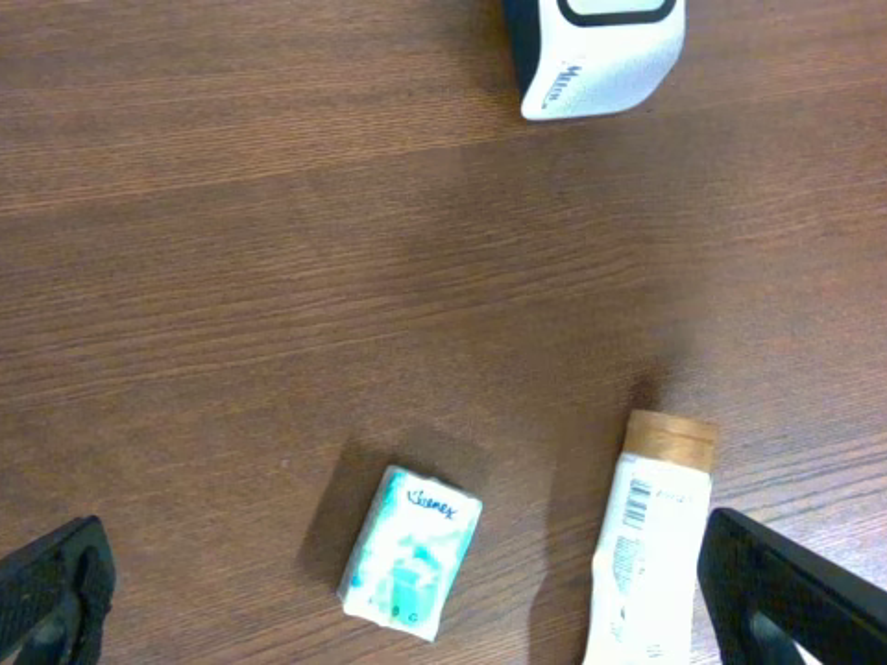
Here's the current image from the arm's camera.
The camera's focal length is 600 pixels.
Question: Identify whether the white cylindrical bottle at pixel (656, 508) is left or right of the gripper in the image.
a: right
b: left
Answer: a

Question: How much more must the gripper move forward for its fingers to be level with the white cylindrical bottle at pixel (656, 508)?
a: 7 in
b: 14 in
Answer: a

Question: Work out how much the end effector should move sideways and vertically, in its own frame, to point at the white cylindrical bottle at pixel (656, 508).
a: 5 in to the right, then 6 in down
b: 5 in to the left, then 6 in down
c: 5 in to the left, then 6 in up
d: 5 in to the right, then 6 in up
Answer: a

